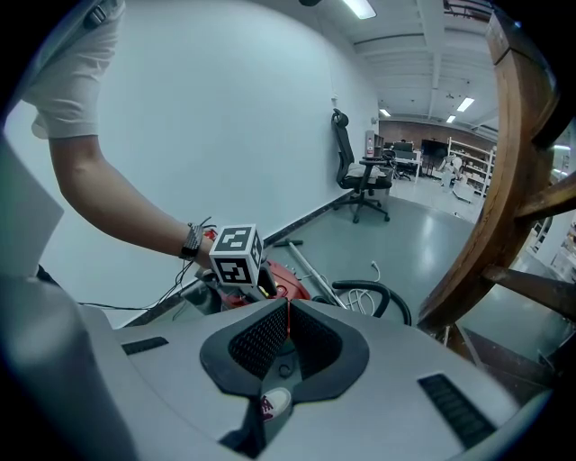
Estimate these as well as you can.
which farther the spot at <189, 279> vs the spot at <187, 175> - the spot at <189, 279>
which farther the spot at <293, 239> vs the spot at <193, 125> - the spot at <293, 239>
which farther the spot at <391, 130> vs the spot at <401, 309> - the spot at <391, 130>
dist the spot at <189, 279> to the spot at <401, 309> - 1351 millimeters
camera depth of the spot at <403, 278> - 749 millimeters
